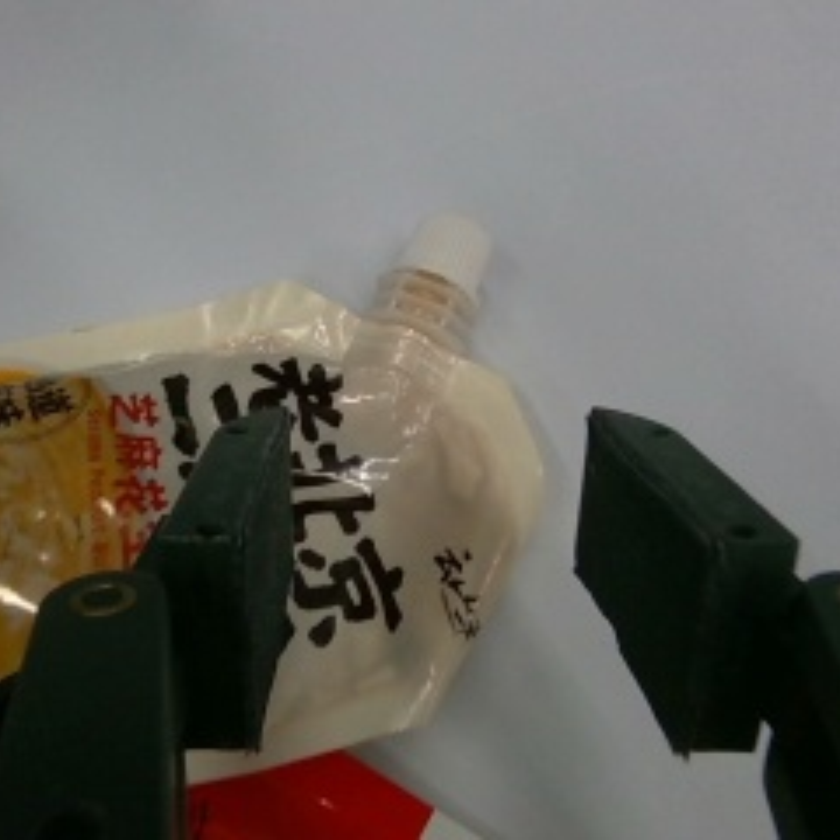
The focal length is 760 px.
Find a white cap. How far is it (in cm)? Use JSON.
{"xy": [449, 250], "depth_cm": 15.6}
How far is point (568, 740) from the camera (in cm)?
13.5
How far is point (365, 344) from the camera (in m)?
0.148
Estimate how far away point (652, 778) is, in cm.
13.3
